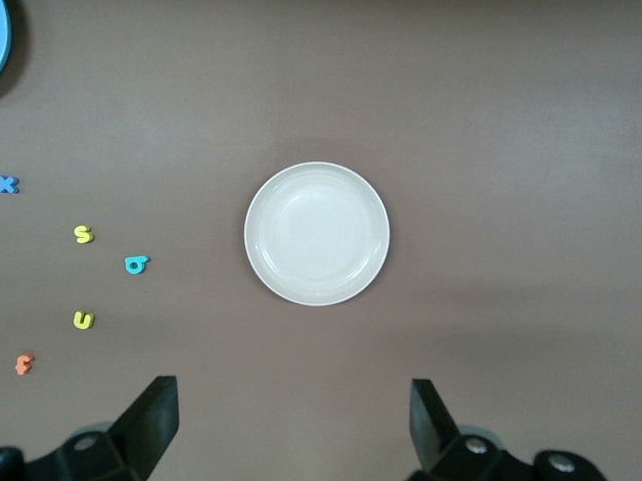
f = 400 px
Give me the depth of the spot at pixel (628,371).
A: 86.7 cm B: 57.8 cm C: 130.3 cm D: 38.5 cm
B
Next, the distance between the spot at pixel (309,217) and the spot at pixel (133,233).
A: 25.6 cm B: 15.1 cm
A
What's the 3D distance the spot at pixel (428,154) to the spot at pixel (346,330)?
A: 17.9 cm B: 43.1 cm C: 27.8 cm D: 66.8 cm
C
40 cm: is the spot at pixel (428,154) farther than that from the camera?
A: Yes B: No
A
